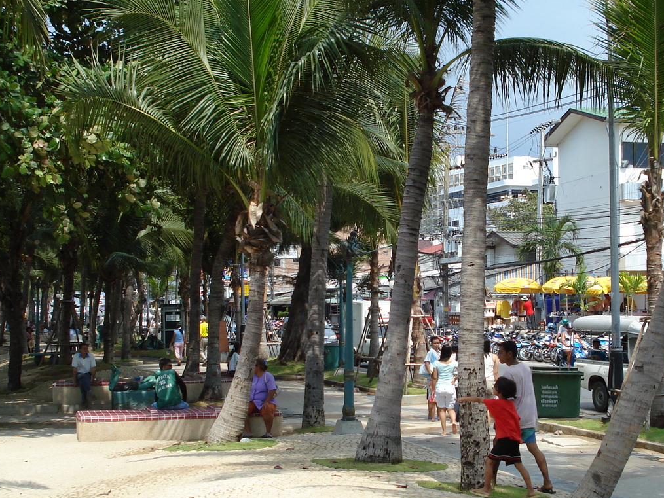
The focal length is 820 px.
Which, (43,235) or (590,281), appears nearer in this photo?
(43,235)

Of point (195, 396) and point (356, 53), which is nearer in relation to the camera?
point (356, 53)

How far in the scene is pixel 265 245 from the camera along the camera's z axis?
12.5 metres

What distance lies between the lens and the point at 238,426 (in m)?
13.0

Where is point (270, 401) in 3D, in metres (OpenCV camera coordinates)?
(-1.04, 2.58, 13.92)

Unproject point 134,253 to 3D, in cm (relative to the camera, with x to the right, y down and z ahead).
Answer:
(-726, 18, 3098)

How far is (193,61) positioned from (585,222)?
40.5m

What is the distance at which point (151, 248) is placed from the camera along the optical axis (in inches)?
1366

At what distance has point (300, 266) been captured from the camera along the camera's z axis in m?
31.5

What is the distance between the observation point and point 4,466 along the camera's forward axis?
453 inches

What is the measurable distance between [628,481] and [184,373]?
14.4m

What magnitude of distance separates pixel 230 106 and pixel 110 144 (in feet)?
8.47

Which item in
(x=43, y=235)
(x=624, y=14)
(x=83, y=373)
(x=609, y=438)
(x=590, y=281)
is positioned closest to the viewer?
(x=609, y=438)

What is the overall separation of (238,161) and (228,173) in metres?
1.05

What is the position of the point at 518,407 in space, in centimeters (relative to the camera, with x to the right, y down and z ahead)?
(215, 182, 924)

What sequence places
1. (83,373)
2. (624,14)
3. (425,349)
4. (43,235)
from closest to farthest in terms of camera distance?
(624,14) → (83,373) → (425,349) → (43,235)

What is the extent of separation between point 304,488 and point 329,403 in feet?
45.0

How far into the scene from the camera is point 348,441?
13083 mm

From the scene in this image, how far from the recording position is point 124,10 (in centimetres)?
1224

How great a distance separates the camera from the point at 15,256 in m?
22.8

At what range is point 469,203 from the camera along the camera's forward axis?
9.01 m

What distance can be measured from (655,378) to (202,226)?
14.2 metres

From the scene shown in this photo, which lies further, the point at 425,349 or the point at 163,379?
the point at 425,349
